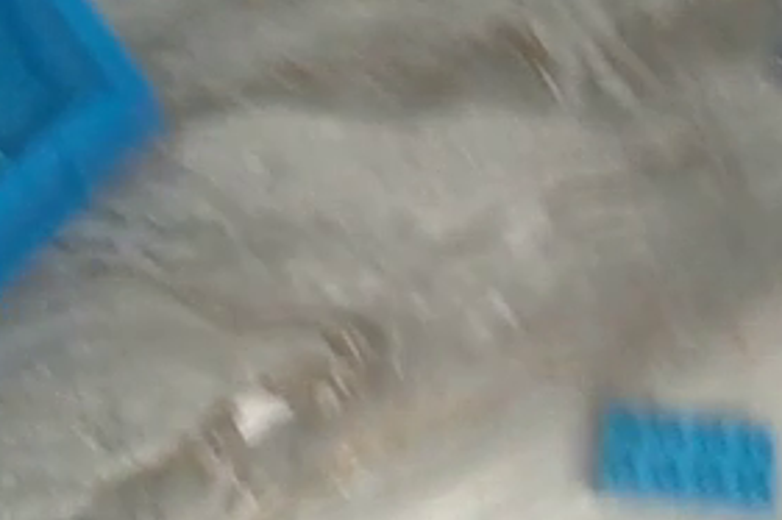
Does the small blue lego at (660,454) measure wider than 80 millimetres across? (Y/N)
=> N
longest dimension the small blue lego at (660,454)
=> 64 millimetres
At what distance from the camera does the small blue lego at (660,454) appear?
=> 402 millimetres
